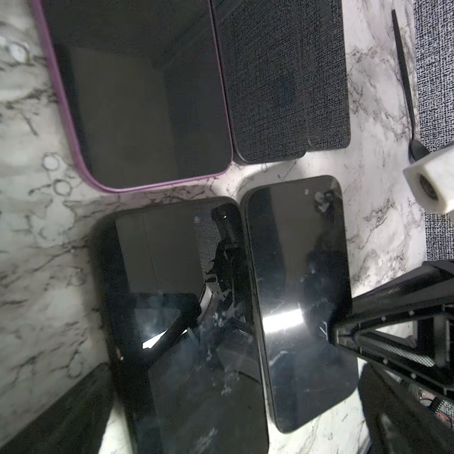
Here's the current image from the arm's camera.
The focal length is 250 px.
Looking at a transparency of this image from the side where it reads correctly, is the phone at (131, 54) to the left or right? left
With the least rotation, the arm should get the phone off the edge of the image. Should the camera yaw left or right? right
